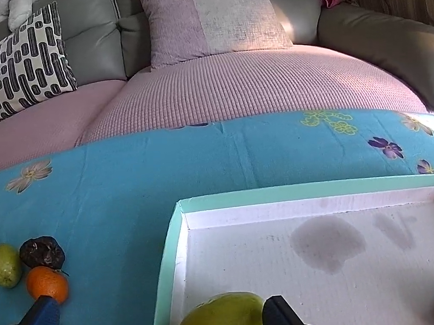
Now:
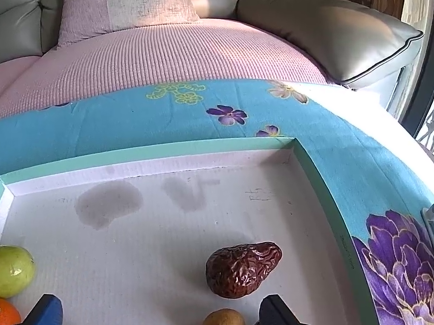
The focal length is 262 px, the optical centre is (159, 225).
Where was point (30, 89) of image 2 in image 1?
[142, 107]
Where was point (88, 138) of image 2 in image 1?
[265, 164]
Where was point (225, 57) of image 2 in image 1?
[345, 85]
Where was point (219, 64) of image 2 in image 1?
[343, 93]
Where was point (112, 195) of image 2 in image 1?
[331, 233]
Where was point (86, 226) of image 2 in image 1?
[317, 271]
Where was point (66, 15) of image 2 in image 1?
[157, 36]
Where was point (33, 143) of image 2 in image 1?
[186, 165]
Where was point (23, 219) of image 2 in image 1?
[219, 261]
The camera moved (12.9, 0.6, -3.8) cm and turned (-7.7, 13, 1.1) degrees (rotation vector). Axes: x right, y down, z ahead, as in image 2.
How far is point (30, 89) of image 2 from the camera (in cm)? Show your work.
In image 1: (142, 107)
Lens distortion: too large to triangulate
Depth by eye ~ 42.0 cm
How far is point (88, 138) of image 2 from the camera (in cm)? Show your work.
In image 1: (265, 164)
Lens distortion: too large to triangulate
Depth by eye ~ 28.2 cm
